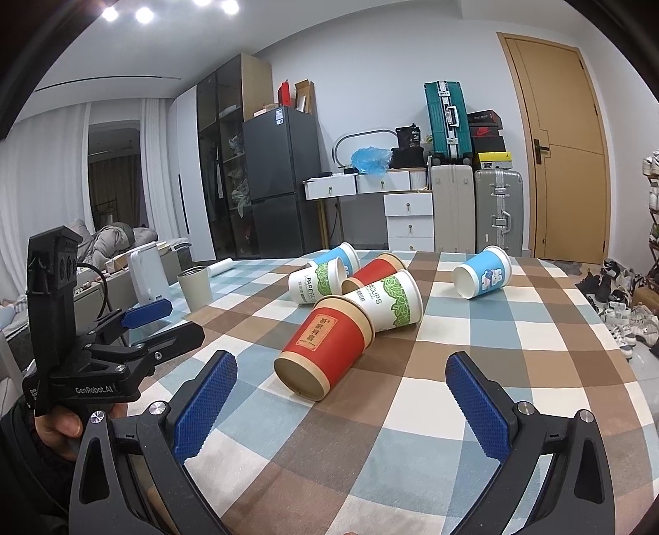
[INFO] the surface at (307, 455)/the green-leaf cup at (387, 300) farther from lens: The green-leaf cup at (387, 300).
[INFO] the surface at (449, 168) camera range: 5 feet.
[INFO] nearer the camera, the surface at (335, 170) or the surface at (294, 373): The surface at (294, 373).
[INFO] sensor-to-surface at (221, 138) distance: 7 feet.
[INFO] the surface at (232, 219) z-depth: 8 feet.
